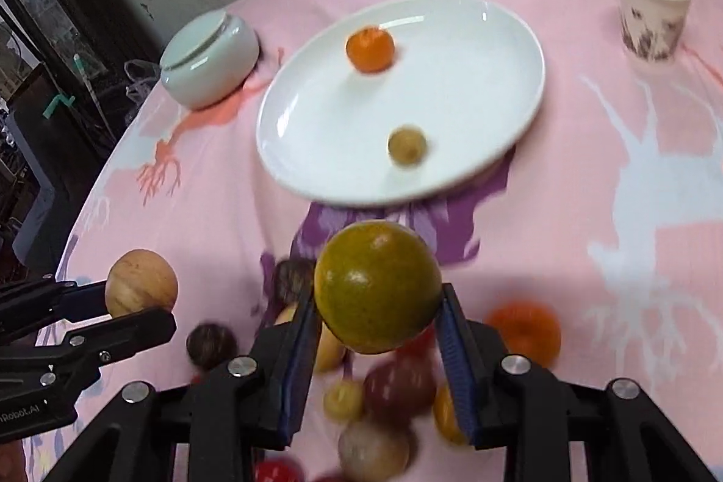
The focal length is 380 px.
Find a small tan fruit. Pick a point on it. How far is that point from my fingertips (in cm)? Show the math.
Where the fingertips would meet: at (384, 303), depth ≈ 12.9 cm
Small tan fruit: at (407, 147), depth ≈ 26.7 cm
Ahead = object depth - fingertip depth = 26.7 - 12.9 = 13.8 cm
Right of the fingertips ≈ 1.8 cm
Down from the fingertips ≈ -7.5 cm
Distance = √(ahead² + right² + down²) = √(13.8² + 1.8² + (-7.5)²) = 15.8 cm
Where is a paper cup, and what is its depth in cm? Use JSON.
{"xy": [653, 7], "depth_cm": 20.1}
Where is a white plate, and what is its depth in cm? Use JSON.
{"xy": [478, 95], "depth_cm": 29.7}
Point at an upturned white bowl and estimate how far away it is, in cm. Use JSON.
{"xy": [210, 57], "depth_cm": 38.9}
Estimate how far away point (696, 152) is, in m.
0.201
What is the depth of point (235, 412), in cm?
6.2
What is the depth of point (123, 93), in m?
1.214
